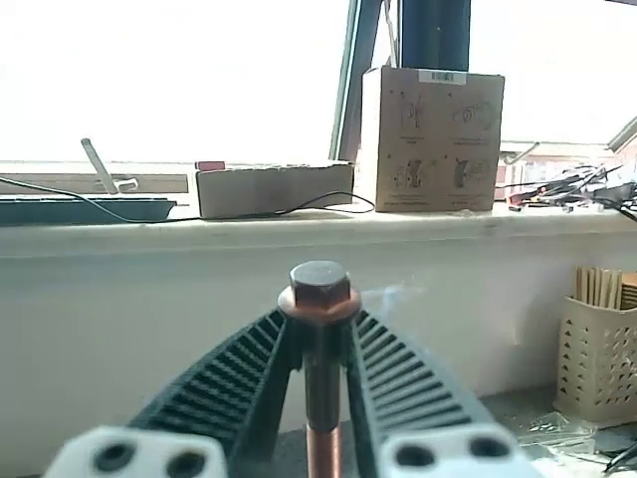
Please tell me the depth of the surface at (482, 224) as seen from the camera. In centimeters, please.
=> 60.0 centimeters
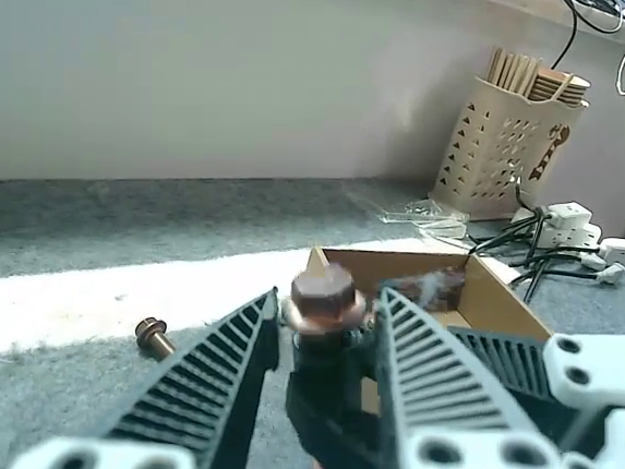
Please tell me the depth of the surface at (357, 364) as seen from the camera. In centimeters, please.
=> 13.0 centimeters
